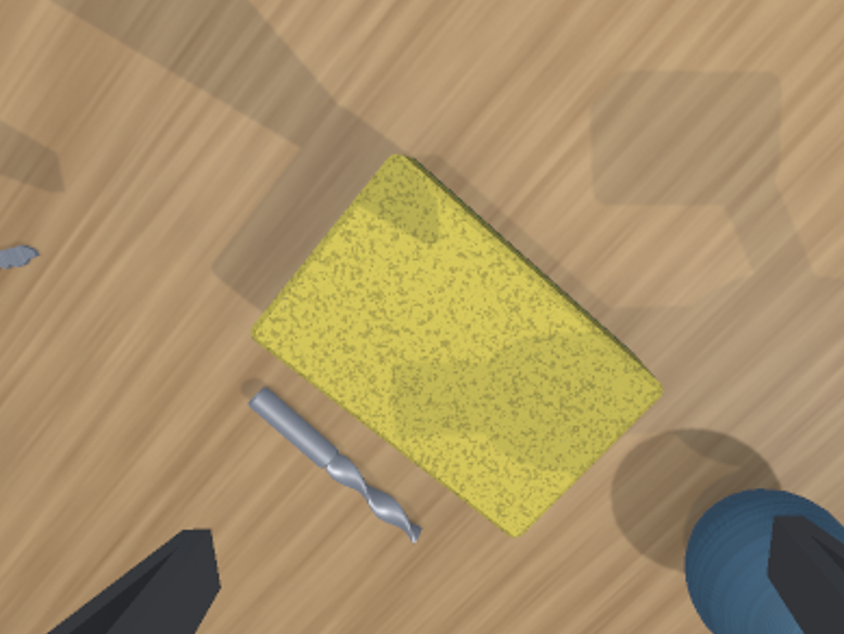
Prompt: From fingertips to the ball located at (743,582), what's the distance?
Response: The ball located at (743,582) is located 5.0 in from the end effector's fingertips.

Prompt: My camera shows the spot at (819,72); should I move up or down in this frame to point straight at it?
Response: As shown by the wrist cam, the gripper reaches the spot at (819,72) in aim by moving up.

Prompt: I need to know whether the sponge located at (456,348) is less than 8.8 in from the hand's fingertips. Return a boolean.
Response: True

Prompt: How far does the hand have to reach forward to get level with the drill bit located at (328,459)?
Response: In the gripper's forward direction, the gap from the tips to the drill bit located at (328,459) measures 4.4 in.

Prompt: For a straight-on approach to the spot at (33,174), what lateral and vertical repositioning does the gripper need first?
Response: The sideways and vertical offset from the gripper's axis to the spot at (33,174) is 5.7 in to the left and 2.1 in up.

